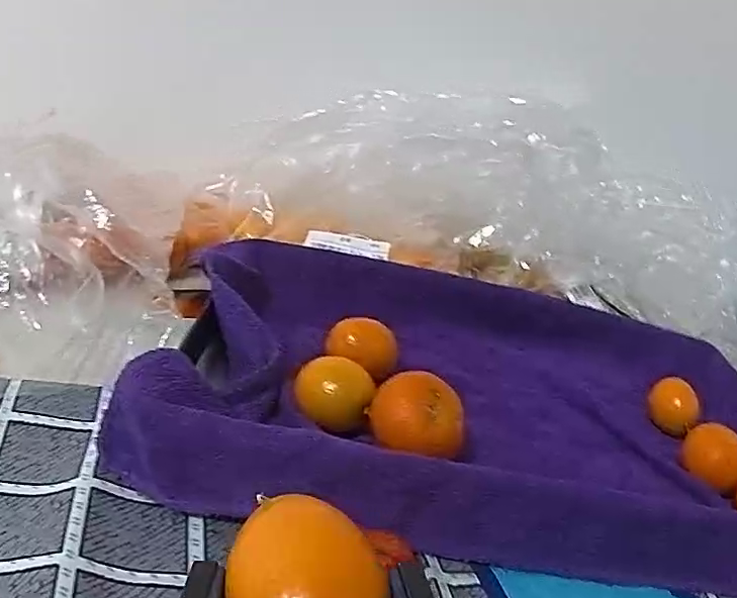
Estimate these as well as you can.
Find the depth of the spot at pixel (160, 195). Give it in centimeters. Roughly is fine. It's 39 cm away.
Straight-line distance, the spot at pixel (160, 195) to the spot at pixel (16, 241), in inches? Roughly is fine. Roughly 4 in in a straight line.
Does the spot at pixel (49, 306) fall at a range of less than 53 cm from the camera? Yes
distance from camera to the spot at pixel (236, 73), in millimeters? It's roughly 472 mm from the lens.
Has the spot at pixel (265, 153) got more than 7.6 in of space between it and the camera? Yes
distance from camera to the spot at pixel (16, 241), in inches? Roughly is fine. The depth is 12 in.
